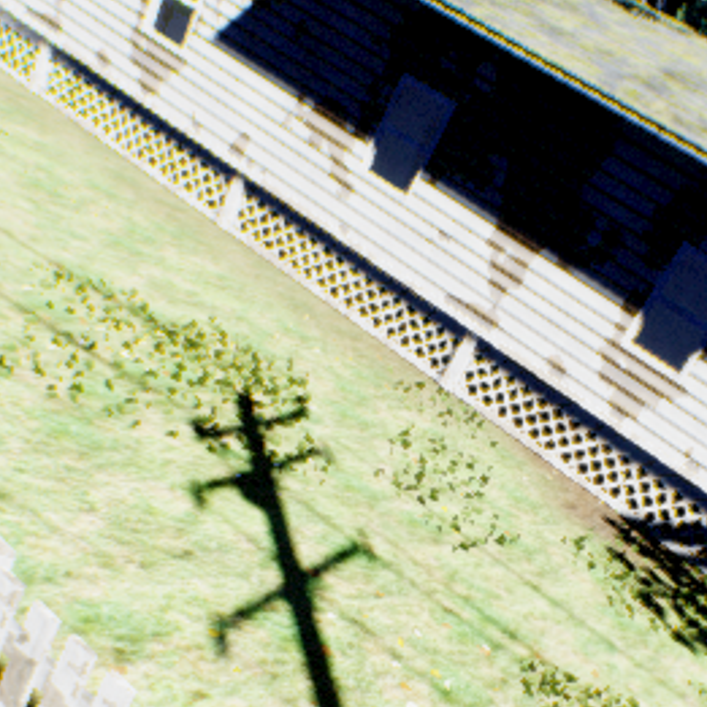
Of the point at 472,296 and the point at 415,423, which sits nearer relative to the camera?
the point at 415,423

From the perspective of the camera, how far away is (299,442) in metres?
8.80

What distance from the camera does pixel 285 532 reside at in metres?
7.11

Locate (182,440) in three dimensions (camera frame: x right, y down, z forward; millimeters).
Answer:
(-1457, 812, 7816)

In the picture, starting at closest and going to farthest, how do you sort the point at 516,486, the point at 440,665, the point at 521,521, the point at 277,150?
the point at 440,665 → the point at 521,521 → the point at 516,486 → the point at 277,150

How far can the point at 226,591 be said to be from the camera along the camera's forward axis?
5948 mm

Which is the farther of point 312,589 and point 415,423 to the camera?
point 415,423

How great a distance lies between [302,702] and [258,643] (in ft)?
1.82

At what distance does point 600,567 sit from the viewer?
9.74 metres

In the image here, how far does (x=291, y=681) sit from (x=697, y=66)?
12566 millimetres

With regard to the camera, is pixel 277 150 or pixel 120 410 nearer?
pixel 120 410

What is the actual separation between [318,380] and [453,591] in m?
4.19

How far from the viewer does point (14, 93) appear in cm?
1751

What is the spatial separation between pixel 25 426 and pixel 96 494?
864mm

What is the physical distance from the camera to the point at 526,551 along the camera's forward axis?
30.0ft

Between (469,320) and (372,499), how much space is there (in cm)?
533

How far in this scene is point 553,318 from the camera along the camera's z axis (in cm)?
1262

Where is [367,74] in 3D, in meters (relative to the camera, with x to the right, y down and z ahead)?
(0.31, -4.06, 14.38)

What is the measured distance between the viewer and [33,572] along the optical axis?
528 cm

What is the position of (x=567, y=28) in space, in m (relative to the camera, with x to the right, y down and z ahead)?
(3.17, -4.53, 13.40)

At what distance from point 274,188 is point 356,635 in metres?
10.2

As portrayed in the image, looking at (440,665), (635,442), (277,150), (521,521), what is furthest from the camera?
(277,150)

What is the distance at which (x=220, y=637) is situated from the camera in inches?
214
